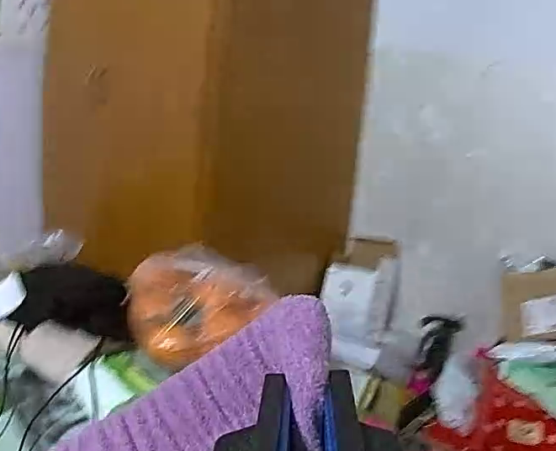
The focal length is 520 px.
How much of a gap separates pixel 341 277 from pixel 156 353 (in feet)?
2.285

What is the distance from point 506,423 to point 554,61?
82.3cm

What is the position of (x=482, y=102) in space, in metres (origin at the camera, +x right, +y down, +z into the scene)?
(0.497, -0.309, 1.172)

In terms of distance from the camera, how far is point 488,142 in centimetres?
117.9

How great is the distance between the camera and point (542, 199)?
1.104 m

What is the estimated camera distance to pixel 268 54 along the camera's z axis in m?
1.064

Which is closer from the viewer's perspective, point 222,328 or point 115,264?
point 222,328

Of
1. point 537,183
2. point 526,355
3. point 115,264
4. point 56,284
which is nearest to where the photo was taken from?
point 56,284

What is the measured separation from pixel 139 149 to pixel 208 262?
1.339 ft

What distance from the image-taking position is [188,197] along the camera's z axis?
105.2 centimetres

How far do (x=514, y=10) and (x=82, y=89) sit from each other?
1127 mm

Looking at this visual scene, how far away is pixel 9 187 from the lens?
1503mm

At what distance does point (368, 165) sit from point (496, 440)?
0.809 metres

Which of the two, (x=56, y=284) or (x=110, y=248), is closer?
(x=56, y=284)

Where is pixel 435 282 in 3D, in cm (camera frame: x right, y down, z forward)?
(42.2, 15.2, 133.5)

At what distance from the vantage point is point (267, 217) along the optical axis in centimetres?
120.3

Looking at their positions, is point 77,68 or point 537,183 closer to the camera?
point 537,183

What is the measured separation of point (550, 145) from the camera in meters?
1.074

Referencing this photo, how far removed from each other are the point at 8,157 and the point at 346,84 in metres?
1.058

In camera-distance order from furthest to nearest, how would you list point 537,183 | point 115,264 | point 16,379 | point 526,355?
1. point 115,264
2. point 537,183
3. point 526,355
4. point 16,379

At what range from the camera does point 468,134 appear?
1.212 meters

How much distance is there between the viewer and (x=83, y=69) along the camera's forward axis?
1.282m

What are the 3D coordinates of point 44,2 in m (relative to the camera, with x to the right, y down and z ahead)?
(-0.748, -0.711, 1.412)
